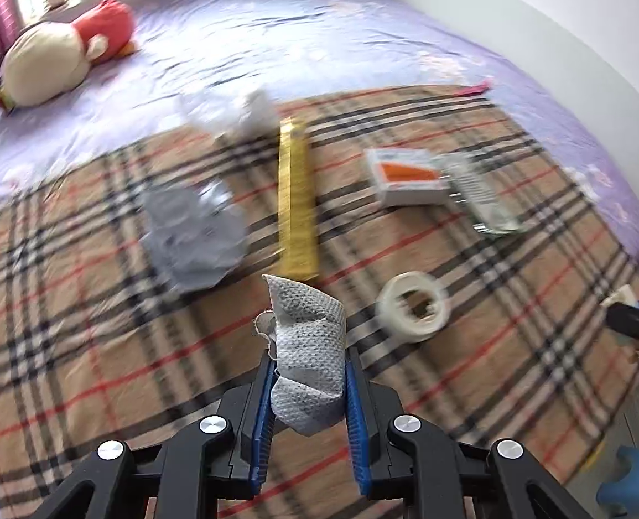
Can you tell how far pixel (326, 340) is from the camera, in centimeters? That's 10.5cm.
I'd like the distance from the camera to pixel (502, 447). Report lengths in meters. Roughly 0.061m.
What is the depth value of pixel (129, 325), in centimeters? 17.4cm.
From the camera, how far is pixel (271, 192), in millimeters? The camera is 238mm from pixel (271, 192).
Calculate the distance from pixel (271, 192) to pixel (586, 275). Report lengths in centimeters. 27.2cm
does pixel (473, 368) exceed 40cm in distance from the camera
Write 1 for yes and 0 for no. 0
